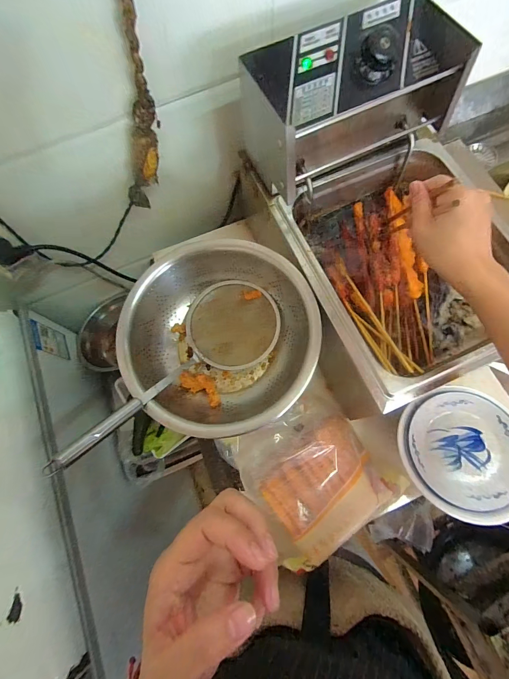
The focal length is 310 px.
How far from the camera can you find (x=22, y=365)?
0.538 metres

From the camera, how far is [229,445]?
18.14 inches

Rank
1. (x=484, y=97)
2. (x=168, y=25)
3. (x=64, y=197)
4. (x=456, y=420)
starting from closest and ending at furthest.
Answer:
(x=168, y=25) → (x=456, y=420) → (x=64, y=197) → (x=484, y=97)

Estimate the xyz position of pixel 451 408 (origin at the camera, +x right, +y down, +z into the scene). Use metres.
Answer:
(0.274, 0.095, 0.435)

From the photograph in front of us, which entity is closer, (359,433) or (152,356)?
(152,356)

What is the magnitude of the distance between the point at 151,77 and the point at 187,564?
0.510 meters

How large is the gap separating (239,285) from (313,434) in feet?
0.818

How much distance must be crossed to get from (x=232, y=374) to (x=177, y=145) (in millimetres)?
375

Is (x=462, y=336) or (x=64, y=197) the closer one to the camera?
(x=462, y=336)

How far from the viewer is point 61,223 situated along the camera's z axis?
1.790 feet

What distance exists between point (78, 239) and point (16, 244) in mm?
100

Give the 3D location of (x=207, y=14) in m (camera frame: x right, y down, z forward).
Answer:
(-0.056, -0.388, 0.374)

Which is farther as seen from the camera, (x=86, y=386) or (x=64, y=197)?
(x=86, y=386)

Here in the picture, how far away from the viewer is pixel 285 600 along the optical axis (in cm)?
40.3

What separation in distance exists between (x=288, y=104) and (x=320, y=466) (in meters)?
0.460

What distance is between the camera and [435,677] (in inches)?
13.23

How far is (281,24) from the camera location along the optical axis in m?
0.409

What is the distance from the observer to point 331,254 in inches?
20.05

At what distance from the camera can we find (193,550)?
0.190 metres

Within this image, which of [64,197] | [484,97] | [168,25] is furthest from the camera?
[484,97]

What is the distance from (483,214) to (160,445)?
646 millimetres

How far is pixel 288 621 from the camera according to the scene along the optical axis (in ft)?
1.231

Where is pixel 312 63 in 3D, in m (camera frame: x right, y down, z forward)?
(0.069, -0.328, 0.373)
